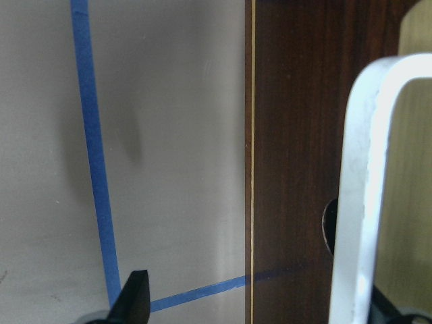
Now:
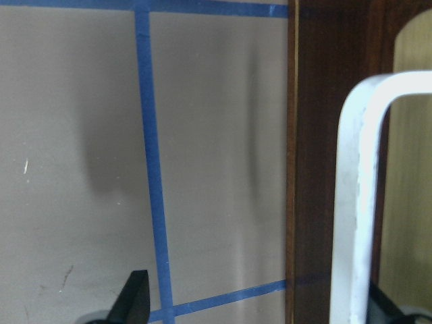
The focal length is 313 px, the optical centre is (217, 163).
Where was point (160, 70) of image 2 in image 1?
[101, 53]
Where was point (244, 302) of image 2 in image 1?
[201, 300]
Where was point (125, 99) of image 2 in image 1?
[60, 86]
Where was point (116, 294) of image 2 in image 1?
[59, 299]
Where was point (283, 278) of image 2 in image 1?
[242, 274]
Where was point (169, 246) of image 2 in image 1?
[118, 246]
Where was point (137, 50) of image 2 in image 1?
[72, 30]
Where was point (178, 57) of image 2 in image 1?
[121, 39]
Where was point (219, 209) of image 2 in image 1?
[172, 205]
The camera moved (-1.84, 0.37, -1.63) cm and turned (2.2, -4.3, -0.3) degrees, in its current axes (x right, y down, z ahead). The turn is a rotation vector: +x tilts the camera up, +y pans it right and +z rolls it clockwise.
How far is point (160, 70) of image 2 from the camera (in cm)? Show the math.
Same point in image 1: (101, 53)
Lens distortion: small
Corrected for the turn = (101, 53) rotated by (-2.2, 4.3, 0.3) degrees = (129, 68)
Parallax in x = 129 − 160 = -31 px
Pixels from centre = 129 − 217 = -88 px
Depth = (focal length × move right − pixels from centre × move ahead) ÷ parallax = (313 × (-1.84) − (-88) × (-1.63)) ÷ (-31) = (-575.92 − 143.44) ÷ (-31) = -719.36 ÷ (-31) = 23.2 cm
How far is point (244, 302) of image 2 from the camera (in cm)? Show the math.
Same point in image 1: (201, 300)
Lens distortion: small
Corrected for the turn = (201, 300) rotated by (-2.2, 4.3, 0.3) degrees = (224, 314)
Parallax in x = 224 − 244 = -20 px
Pixels from centre = 224 − 217 = 7 px
Depth = (focal length × move right − pixels from centre × move ahead) ÷ parallax = (313 × (-1.84) − 7 × (-1.63)) ÷ (-20) = (-575.92 − (-11.41)) ÷ (-20) = -564.51 ÷ (-20) = 28.2 cm
